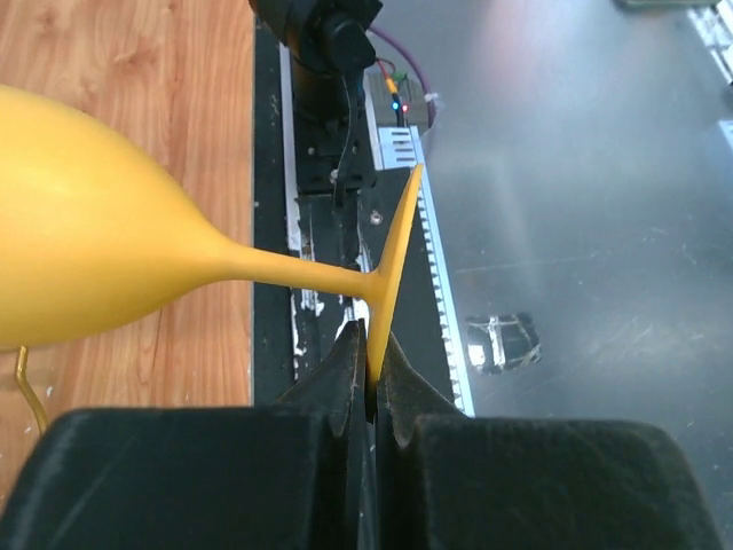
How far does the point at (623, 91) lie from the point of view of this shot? Maybe 48.3 cm.
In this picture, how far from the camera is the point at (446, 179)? Depth: 41.2 cm.
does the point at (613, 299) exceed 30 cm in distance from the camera yes
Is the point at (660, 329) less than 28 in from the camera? yes
